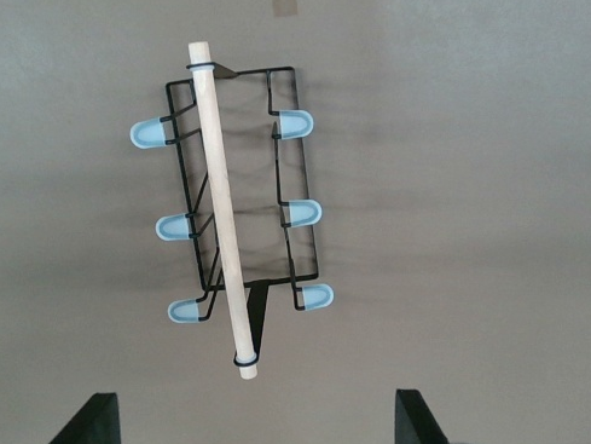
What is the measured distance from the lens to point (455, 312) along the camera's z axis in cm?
54.3

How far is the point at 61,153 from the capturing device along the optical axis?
0.490m

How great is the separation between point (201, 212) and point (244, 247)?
0.061 m

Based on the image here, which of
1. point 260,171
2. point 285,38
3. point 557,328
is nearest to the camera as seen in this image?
point 285,38

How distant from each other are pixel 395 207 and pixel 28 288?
1.396ft

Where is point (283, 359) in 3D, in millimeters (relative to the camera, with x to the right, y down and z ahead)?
(-14, 164, 556)

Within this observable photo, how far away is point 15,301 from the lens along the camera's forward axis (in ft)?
1.752

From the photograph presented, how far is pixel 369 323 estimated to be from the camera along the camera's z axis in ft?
1.787

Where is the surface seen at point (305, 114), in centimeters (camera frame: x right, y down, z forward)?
(0.7, -7.8, 33.9)

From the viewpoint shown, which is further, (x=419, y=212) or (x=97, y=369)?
(x=97, y=369)

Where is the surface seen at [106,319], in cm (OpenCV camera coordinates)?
(-22.0, 11.4, 54.1)

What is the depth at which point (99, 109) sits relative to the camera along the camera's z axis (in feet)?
1.570

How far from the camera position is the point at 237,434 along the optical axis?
0.584 m

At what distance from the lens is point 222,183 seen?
0.986 feet

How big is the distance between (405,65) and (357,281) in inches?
9.25

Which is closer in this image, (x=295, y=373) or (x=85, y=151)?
(x=85, y=151)

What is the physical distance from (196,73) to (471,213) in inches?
13.66

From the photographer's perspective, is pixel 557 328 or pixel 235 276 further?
pixel 557 328

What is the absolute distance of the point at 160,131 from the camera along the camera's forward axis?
1.094ft

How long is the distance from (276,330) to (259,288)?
0.064 metres

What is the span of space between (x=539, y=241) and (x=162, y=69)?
444 mm

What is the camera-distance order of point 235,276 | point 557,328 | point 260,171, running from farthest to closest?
point 557,328
point 260,171
point 235,276

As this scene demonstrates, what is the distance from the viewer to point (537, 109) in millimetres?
483
